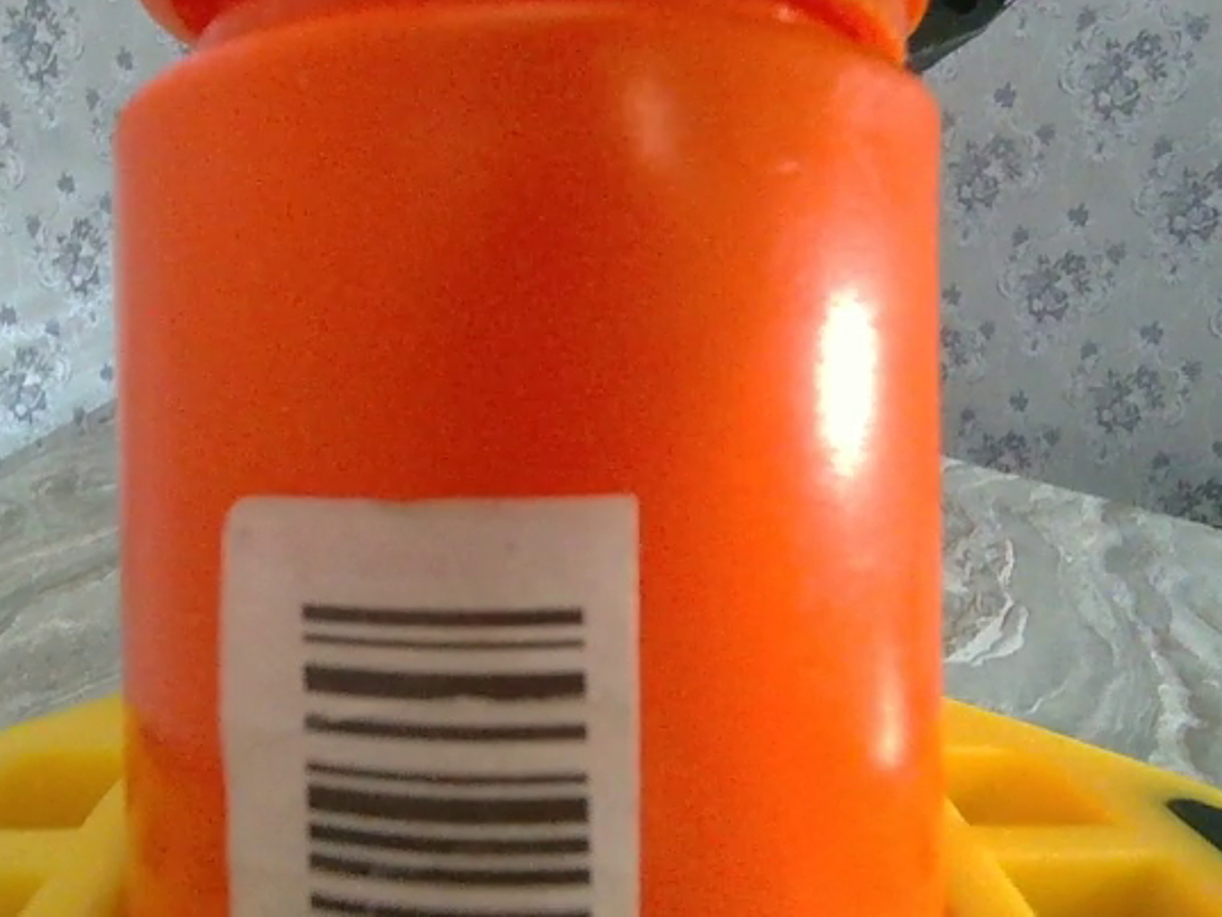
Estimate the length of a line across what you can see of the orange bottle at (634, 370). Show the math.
Physical span ≈ 4.8 cm
Edges: (121, 371), (938, 370)
Span in the image = √((938 - 121)² + (371 - 370)²) = 817 px
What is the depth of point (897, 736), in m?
0.051
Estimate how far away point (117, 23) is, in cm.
54.8
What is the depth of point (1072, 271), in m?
0.554
